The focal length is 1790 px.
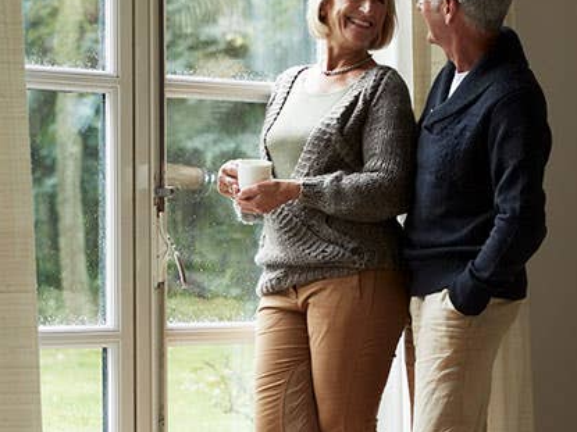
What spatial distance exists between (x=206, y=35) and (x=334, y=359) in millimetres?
899

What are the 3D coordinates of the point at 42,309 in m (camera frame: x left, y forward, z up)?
(0.56, 4.03, -0.21)

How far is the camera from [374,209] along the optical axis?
404 cm

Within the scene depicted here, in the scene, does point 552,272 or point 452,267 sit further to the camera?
point 552,272

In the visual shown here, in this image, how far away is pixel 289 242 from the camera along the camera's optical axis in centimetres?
412

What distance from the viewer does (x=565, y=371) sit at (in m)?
5.13

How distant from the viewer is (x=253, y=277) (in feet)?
14.7

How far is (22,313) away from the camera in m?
3.69

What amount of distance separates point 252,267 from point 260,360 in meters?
0.39

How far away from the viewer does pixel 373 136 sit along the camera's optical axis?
13.4 feet

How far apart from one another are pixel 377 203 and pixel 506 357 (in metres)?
0.81

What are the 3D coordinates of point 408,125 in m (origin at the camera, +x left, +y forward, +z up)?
(-0.27, 4.11, 0.20)

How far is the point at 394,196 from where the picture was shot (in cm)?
404

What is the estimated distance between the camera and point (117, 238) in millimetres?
4175

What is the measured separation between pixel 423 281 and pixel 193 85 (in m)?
0.78

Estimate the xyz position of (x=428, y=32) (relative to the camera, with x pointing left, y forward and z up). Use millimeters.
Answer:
(-352, 4557, 460)

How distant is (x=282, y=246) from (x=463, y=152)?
48 centimetres

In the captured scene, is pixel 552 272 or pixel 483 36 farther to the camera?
pixel 552 272

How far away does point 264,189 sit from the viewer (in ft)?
13.0

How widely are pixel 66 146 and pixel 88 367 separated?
0.51m
